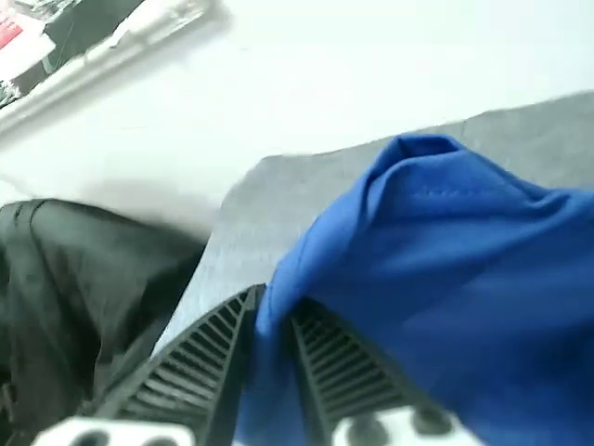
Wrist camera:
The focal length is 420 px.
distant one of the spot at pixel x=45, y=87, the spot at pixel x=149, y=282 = spot at pixel x=45, y=87
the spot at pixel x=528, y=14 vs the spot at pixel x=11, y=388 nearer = spot at pixel x=528, y=14
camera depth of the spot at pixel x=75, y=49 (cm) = 64.5
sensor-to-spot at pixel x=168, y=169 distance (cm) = 78.0
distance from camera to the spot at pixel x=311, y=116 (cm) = 58.5
